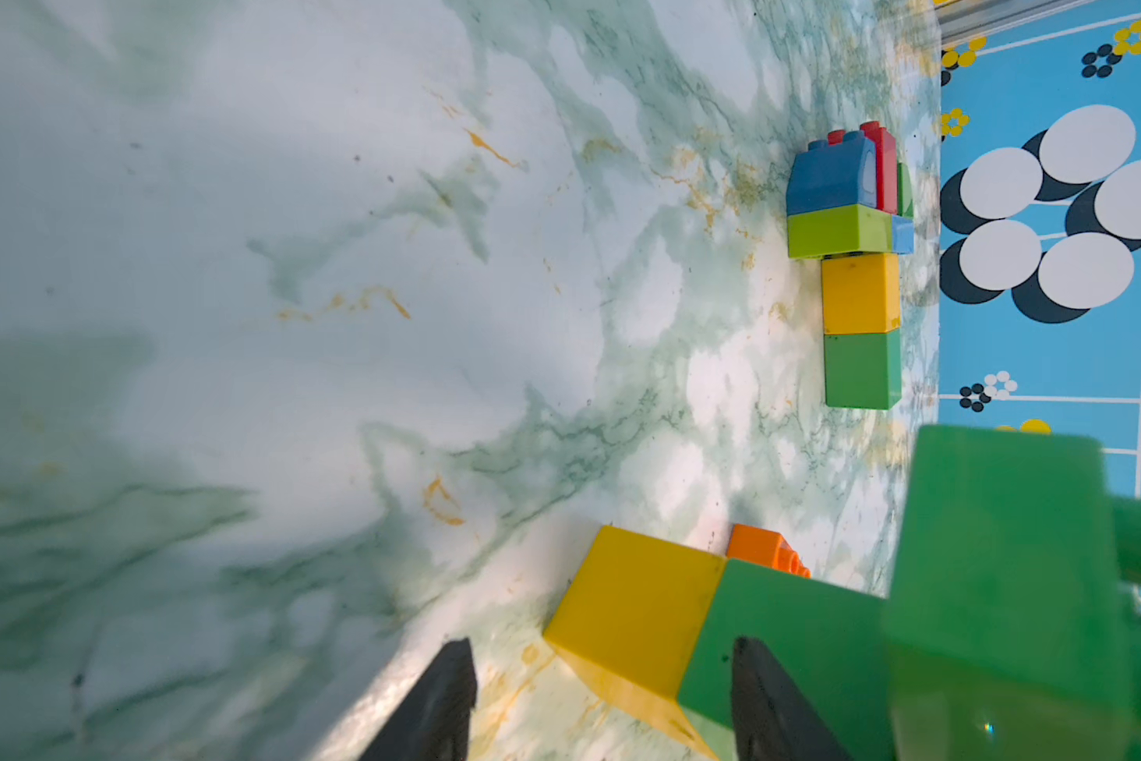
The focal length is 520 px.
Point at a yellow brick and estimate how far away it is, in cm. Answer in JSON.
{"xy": [633, 610], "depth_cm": 12.3}
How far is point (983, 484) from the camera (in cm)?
6.3
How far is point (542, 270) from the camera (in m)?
0.129
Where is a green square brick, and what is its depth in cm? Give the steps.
Position in the image: (861, 359)
Edges: (862, 334), (863, 408)
Apparent span = √((863 − 862)² + (408 − 334)²) = 74 px
Actual span ≈ 3.7 cm
Depth = focal length × actual span ÷ apparent span = 520 × 3.7 ÷ 74 = 26.0 cm
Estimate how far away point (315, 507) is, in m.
0.089
